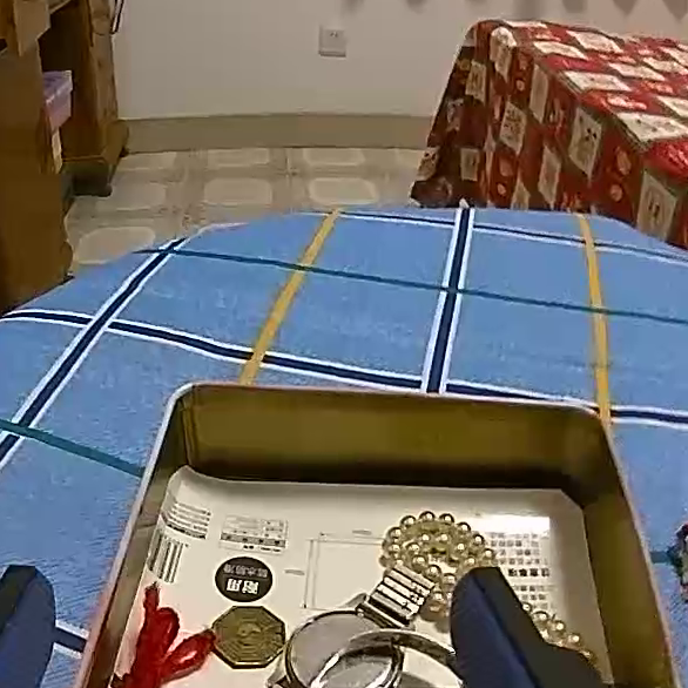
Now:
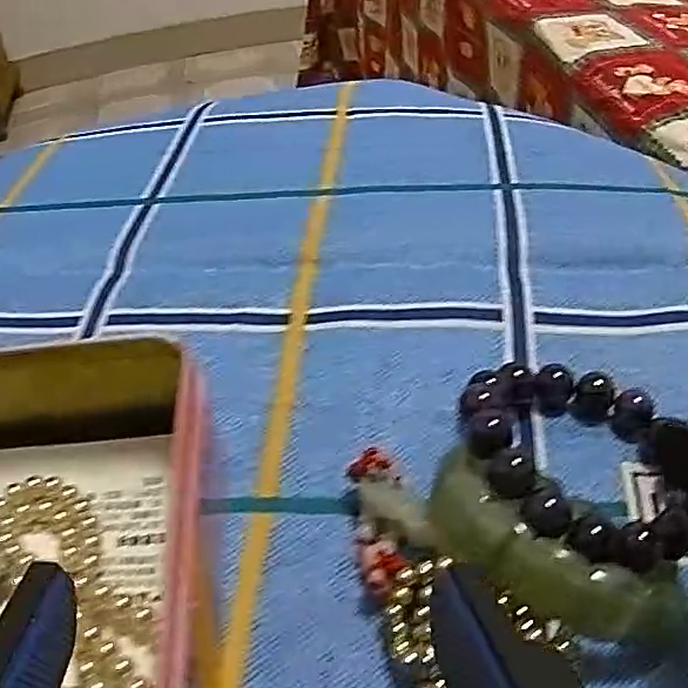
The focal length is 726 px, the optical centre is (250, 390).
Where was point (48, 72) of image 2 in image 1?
[155, 137]
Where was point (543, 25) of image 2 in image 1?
out of view
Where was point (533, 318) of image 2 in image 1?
out of view
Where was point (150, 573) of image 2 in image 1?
[542, 599]
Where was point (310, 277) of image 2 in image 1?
[605, 379]
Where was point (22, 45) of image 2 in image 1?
[133, 106]
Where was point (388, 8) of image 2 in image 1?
[527, 138]
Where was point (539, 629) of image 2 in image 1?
out of view
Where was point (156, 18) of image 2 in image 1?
[269, 104]
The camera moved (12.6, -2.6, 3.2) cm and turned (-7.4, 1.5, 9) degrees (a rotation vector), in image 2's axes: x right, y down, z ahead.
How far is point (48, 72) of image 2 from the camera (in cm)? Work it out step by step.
Same point in image 1: (155, 137)
Lens distortion: too large to triangulate
Depth by eye: about 203.9 cm
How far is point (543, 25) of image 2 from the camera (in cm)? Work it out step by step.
Same point in image 1: out of view, so can't triangulate
Depth by eye: about 50.0 cm
